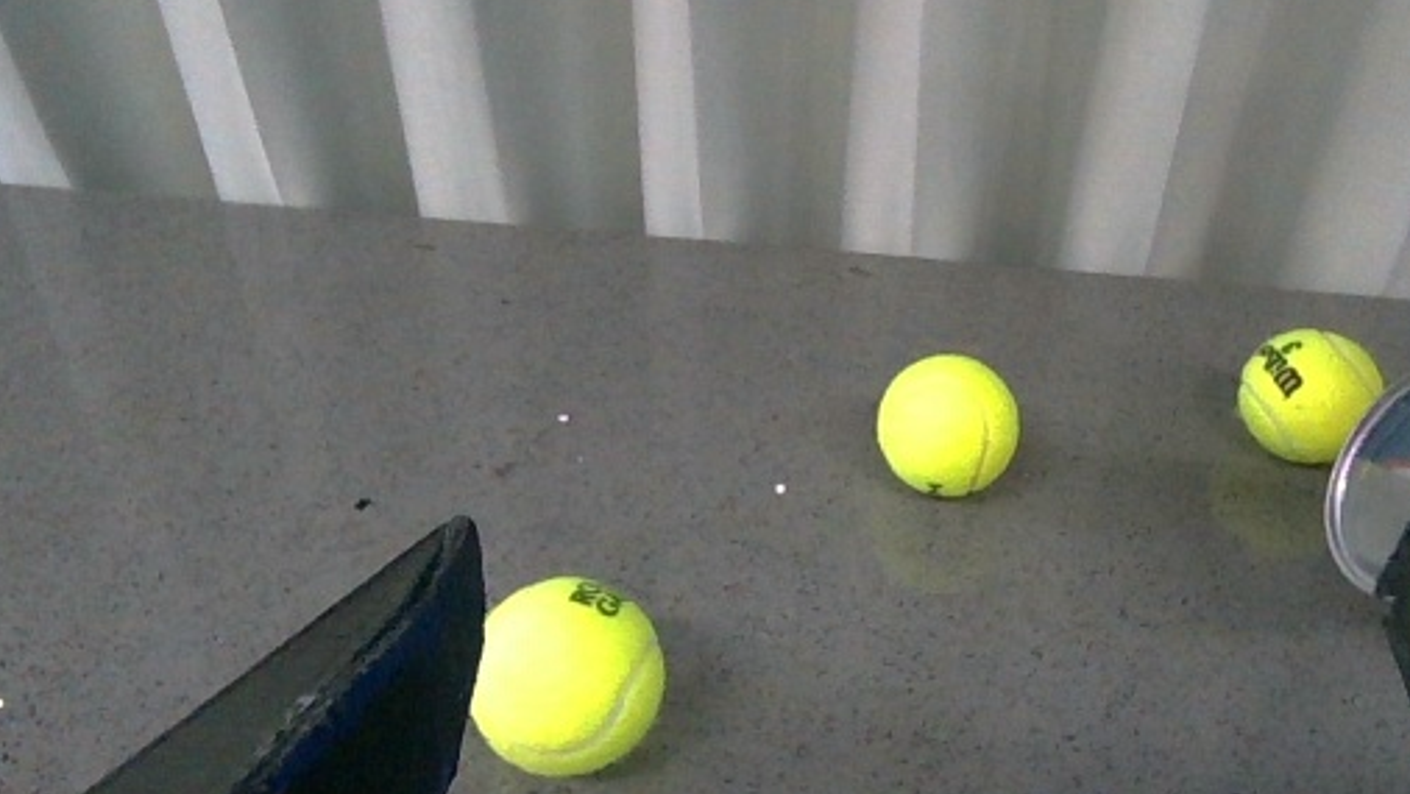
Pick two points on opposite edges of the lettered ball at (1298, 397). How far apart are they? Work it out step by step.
Real span ≈ 6.9 cm
Edges: (1264, 447), (1342, 335)
Span in pixels = √((1342 − 1264)² + (447 − 335)²) = 136 px
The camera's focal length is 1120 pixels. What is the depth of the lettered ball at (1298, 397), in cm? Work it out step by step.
Depth = focal length × real span ÷ span in pixels = 1120 × 6.9 ÷ 136 = 56.8 cm
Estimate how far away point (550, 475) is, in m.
0.527
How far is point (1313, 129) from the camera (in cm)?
68.6
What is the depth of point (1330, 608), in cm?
48.1
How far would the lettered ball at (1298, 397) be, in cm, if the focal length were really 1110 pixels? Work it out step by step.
Depth = focal length × real span ÷ span in pixels = 1110 × 6.9 ÷ 136 = 56.3 cm
